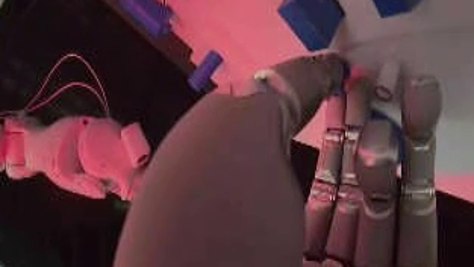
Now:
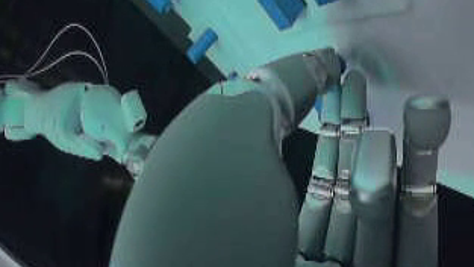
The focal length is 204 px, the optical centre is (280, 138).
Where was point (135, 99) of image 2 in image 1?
[137, 132]
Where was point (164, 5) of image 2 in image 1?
[160, 28]
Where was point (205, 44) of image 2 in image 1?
[208, 69]
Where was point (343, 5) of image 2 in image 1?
[407, 16]
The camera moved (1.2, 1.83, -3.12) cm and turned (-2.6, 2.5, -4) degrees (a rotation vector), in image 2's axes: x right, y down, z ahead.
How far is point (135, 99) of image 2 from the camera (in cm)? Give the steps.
Match in image 1: (137, 132)
Lens distortion: too large to triangulate
Depth ~ 27.8 cm
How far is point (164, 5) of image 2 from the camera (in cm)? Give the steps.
Match in image 1: (160, 28)
Lens distortion: too large to triangulate
Depth ~ 21.1 cm
